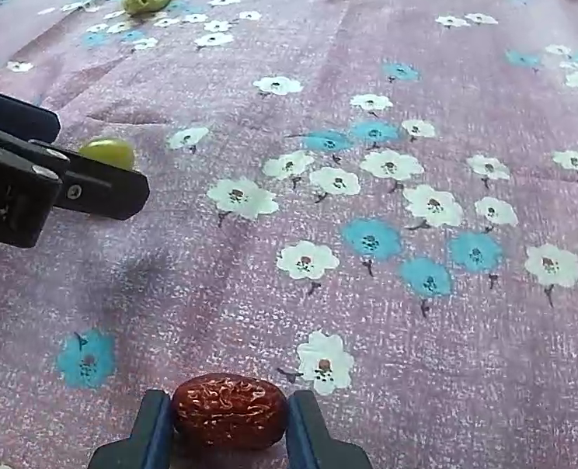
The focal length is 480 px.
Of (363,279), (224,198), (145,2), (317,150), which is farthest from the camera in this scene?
(145,2)

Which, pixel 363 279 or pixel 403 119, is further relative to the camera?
pixel 403 119

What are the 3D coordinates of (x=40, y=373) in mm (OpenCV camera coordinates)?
(-84, 46, 141)

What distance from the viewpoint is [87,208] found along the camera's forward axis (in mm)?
149

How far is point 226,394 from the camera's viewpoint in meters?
0.115

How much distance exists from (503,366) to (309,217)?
9.2 cm

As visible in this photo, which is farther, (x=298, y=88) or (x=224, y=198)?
(x=298, y=88)

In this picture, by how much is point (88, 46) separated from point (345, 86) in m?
0.212

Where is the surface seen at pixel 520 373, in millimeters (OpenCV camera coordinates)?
(76, 42, 137)

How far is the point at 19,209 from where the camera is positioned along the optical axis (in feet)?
0.333

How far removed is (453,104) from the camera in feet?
0.817

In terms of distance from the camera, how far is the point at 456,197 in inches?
7.69

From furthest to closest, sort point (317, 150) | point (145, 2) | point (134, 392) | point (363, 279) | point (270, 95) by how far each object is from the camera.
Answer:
point (145, 2), point (270, 95), point (317, 150), point (363, 279), point (134, 392)

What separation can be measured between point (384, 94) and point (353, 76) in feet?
0.088

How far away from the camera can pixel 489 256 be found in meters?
0.172

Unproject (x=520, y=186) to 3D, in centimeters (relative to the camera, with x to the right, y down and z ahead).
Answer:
(10.6, -2.3, 20.0)

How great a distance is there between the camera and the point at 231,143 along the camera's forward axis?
0.223 meters

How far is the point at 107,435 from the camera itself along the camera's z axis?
0.415 ft

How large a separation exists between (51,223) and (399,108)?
183 millimetres

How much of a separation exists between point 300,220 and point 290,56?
0.153 meters

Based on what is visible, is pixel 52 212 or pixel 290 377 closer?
pixel 290 377

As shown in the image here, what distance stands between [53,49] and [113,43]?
0.065m

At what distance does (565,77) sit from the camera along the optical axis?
0.272 meters
